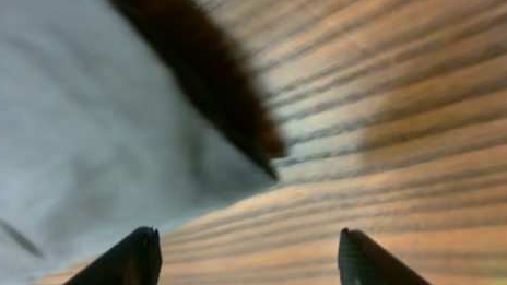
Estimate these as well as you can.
**Question:** Sighting down the gripper, is the pale blue-grey garment at (63, 153) within 1.3 in of that line?
**Answer:** Nope

**Question:** How much further along its pointing direction must the tool tip go to reach the level of the pale blue-grey garment at (63, 153), in inches?
**Answer:** 1.8 in

